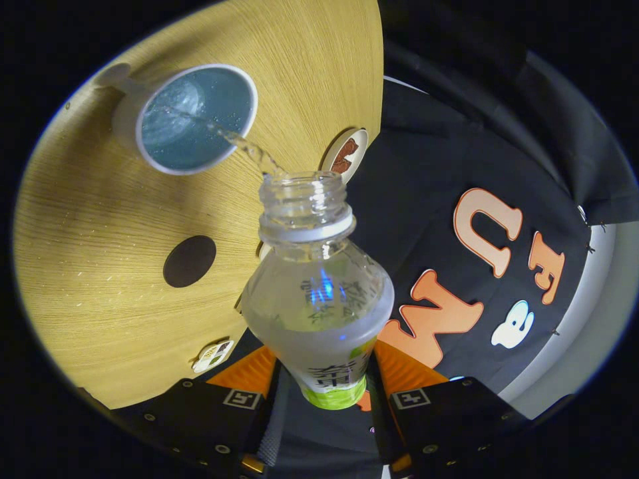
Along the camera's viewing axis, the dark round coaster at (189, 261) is 30.7 centimetres out.
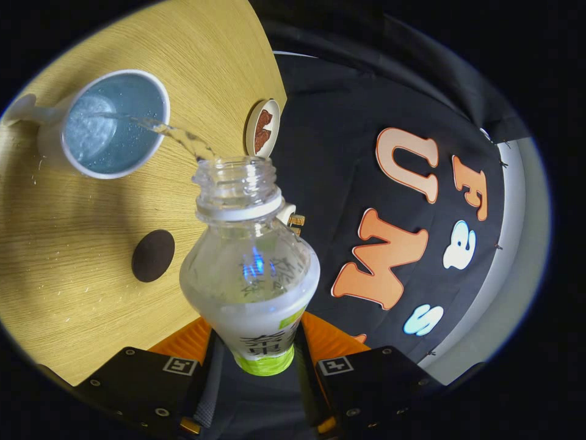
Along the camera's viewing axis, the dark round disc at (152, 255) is 27.0 centimetres out.
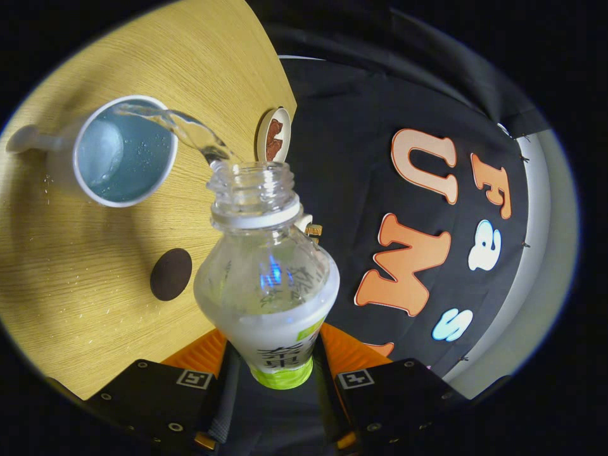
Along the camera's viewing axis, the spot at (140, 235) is 20.5 centimetres out.
